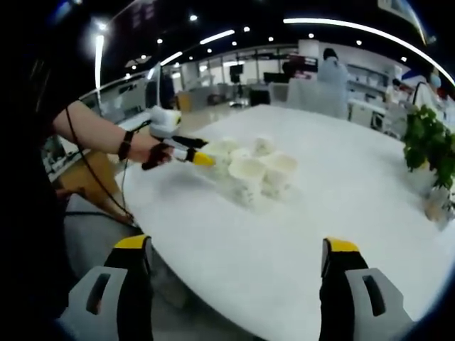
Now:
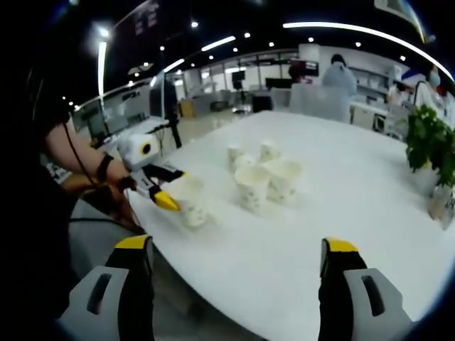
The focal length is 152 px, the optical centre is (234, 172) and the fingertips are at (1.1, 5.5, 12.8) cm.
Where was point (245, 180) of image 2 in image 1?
[240, 174]
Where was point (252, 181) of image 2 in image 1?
[247, 175]
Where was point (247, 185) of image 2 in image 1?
[241, 178]
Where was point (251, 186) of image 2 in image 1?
[246, 180]
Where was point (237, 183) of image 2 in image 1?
[232, 177]
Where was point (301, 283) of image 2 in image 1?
[296, 281]
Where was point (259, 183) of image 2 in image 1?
[254, 177]
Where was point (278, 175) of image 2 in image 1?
[273, 170]
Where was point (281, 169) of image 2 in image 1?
[276, 163]
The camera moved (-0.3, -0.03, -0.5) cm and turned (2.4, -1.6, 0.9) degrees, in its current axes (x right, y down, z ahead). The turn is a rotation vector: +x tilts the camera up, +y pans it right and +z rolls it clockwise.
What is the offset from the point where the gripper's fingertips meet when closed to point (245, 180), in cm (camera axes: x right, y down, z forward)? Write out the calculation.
Match in image 1: (240, 174)
Lens distortion: small
Without the rotation = (240, 174) rotated by (-2.4, 1.6, -0.9) degrees = (244, 180)
Shift in x = 244 - 245 = -1 px, too small to triangulate
Estimated depth ~ 29.3 cm
Right of the camera = (x - centre x) * depth / focal length = (245 - 234) * 29.3 / 152 = 2.1 cm
Down from the camera = (y - centre y) * depth / focal length = (180 - 172) * 29.3 / 152 = 1.5 cm
Offset = (right, down, depth) - fingertips = (2.1, 1.5, 29.3) - (1.1, 5.5, 12.8) = (1.0, -4.0, 16.5) cm
Between the fingers? no
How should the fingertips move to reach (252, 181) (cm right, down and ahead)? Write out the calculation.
Match in image 1: (247, 175)
Lens distortion: small
Without the rotation = (247, 175) rotated by (-2.4, 1.6, -0.9) degrees = (251, 181)
Shift in x = 251 - 252 = -1 px, too small to triangulate
Estimated depth ~ 29.3 cm
Right of the camera = (x - centre x) * depth / focal length = (252 - 234) * 29.3 / 152 = 3.5 cm
Down from the camera = (y - centre y) * depth / focal length = (181 - 172) * 29.3 / 152 = 1.7 cm
Offset = (right, down, depth) - fingertips = (3.5, 1.7, 29.3) - (1.1, 5.5, 12.8) = (2.4, -3.8, 16.5) cm
Between the fingers? no
